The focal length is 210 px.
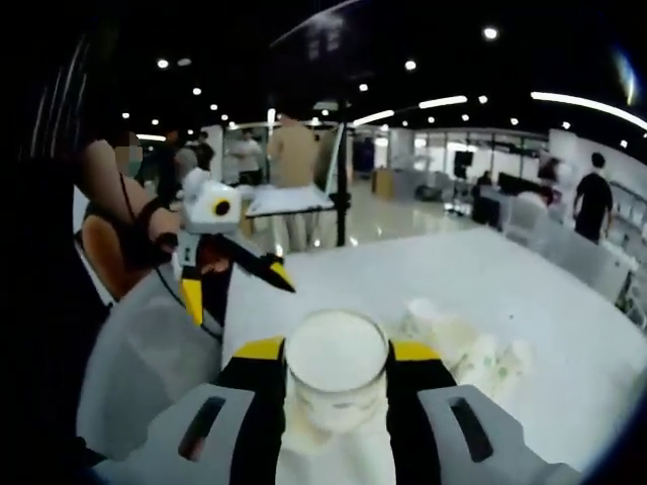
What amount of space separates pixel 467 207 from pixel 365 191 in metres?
2.621

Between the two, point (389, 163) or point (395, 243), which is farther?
point (389, 163)

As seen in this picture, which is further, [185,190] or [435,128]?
[435,128]

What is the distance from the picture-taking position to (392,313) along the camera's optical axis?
41.8 centimetres

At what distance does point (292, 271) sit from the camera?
57.7 centimetres

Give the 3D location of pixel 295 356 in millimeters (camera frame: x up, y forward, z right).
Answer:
(-51, 89, -18)

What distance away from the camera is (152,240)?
236mm

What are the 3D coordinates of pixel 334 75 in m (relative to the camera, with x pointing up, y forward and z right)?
(0.500, 0.477, -0.002)

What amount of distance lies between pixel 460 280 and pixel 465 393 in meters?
0.571

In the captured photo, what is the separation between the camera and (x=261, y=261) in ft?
0.934

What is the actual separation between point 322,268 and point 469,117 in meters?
5.579

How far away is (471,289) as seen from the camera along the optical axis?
48.4 centimetres

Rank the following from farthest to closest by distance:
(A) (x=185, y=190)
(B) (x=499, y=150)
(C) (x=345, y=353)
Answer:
(B) (x=499, y=150) > (A) (x=185, y=190) > (C) (x=345, y=353)

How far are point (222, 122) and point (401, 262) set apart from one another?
19.589 feet

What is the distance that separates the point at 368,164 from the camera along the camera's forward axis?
5.149 meters

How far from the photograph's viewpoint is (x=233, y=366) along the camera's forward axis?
0.239ft

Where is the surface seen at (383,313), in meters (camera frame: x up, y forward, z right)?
(-0.139, 0.420, 0.101)

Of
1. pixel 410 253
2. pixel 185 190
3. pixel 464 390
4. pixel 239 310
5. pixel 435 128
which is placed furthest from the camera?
pixel 435 128

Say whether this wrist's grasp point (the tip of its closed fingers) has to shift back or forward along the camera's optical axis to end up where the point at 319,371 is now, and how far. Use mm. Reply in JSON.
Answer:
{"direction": "back", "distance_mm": 43}

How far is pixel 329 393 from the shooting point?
79 mm

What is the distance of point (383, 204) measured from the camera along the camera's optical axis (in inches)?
185.33

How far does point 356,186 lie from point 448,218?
2521mm

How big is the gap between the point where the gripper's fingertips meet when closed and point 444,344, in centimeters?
19.2

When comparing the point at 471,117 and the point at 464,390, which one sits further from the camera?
the point at 471,117

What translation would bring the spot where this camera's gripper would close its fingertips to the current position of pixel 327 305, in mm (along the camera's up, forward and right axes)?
(-71, 318, -28)

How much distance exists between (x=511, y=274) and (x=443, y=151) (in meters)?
5.016

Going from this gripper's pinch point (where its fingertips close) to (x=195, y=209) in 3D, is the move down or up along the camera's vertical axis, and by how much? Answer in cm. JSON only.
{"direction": "up", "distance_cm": 10.2}
